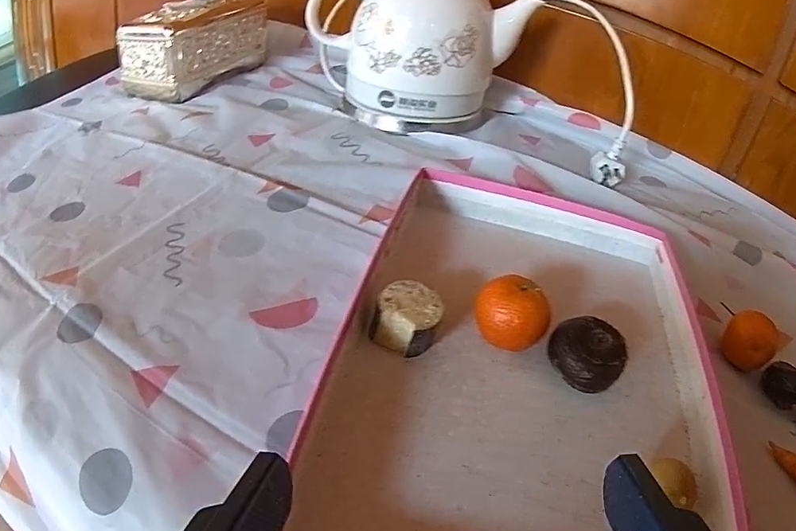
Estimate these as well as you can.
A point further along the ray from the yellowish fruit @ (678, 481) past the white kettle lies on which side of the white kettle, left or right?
left
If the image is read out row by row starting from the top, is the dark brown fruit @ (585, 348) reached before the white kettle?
no
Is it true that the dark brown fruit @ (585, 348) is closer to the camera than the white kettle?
yes
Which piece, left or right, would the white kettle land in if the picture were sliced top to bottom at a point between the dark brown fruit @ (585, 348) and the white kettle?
left
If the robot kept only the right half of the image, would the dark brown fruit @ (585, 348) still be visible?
yes
